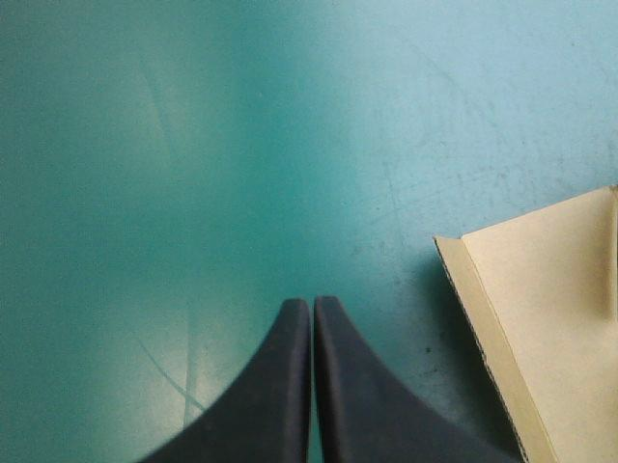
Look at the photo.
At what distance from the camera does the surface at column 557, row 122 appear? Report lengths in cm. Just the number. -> 31.6
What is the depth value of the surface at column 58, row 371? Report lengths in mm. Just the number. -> 320
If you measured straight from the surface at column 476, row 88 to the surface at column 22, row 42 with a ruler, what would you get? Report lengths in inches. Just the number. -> 13.4
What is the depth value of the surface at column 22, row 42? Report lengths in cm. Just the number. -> 37.3
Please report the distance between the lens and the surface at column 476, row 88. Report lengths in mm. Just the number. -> 326
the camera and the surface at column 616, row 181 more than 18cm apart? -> Yes
